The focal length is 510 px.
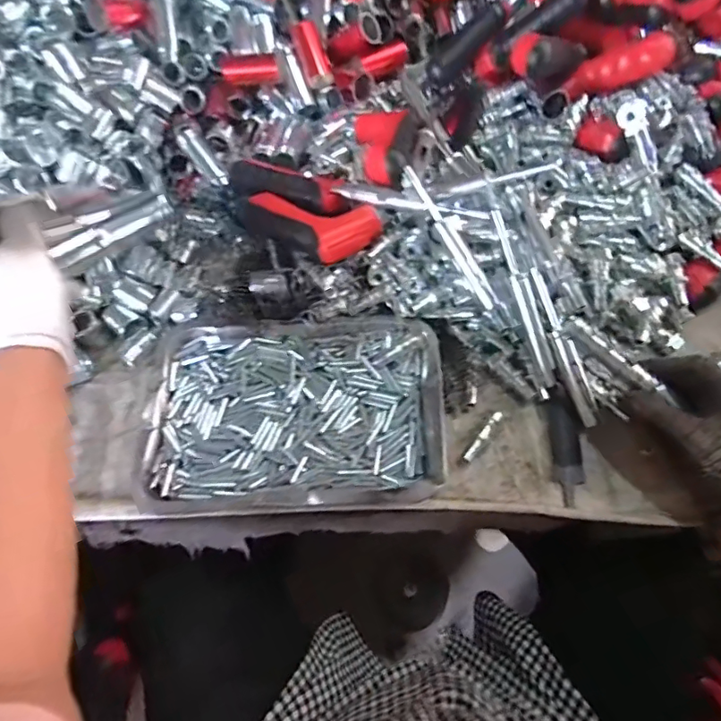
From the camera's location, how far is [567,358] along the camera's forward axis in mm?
435

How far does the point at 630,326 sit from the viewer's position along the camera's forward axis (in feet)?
1.526

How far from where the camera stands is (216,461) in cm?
43.7

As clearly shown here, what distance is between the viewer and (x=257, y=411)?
45.4 cm

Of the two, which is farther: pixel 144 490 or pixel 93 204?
pixel 93 204

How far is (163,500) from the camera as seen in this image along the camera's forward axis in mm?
418

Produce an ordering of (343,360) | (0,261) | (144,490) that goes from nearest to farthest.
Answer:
1. (0,261)
2. (144,490)
3. (343,360)

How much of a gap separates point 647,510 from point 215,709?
469mm

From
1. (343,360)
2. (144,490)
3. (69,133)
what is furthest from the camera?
(69,133)

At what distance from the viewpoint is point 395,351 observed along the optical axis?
44.8cm

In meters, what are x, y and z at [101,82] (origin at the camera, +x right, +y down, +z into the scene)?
(-0.274, -0.293, 0.549)

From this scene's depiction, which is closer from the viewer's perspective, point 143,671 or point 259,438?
point 259,438

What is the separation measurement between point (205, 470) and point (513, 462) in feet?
0.858

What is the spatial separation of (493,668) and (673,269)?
43.3cm

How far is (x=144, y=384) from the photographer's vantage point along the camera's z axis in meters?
0.496

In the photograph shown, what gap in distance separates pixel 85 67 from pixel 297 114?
22.7cm

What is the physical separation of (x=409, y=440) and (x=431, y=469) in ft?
0.113

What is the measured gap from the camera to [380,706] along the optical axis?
1.442 feet

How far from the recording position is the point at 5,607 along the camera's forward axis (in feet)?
0.945

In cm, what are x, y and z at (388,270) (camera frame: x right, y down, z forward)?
(2.7, -8.4, 48.4)

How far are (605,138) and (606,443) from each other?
0.299 metres

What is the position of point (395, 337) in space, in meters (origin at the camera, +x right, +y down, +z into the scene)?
(0.032, -0.020, 0.470)

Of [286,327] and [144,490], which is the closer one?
[144,490]
